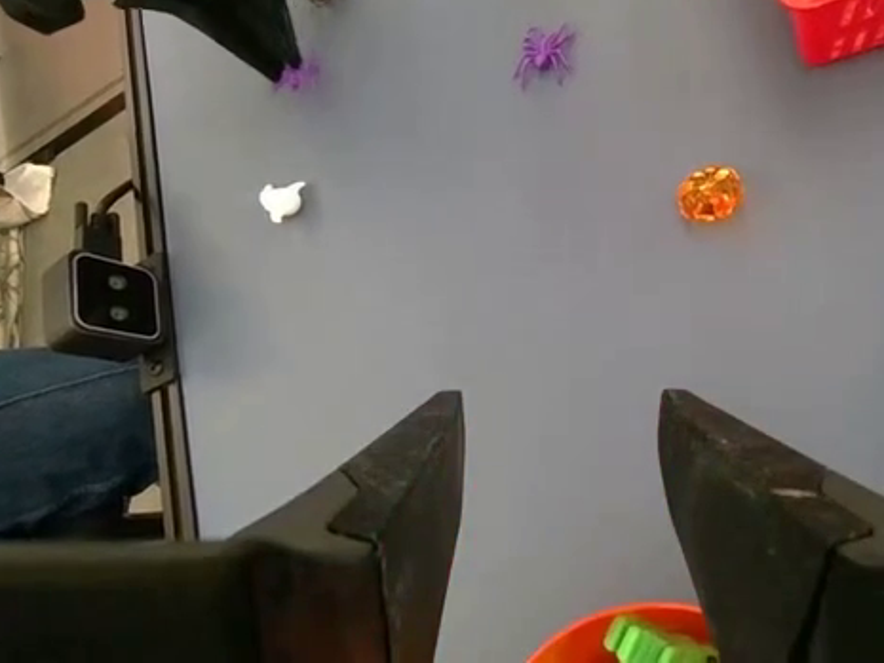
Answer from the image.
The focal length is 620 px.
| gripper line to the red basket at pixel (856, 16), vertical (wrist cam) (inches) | 3.1 up |
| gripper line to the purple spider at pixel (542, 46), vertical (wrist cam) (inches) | 2.9 up |
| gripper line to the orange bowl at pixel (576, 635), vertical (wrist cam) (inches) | 4.1 down |
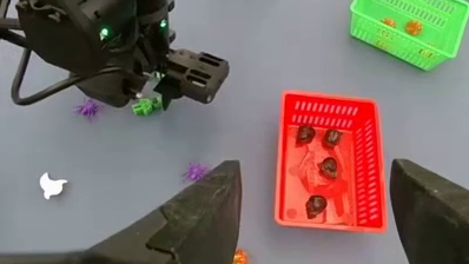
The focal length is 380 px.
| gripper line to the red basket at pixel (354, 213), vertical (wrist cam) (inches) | 7.8 down |
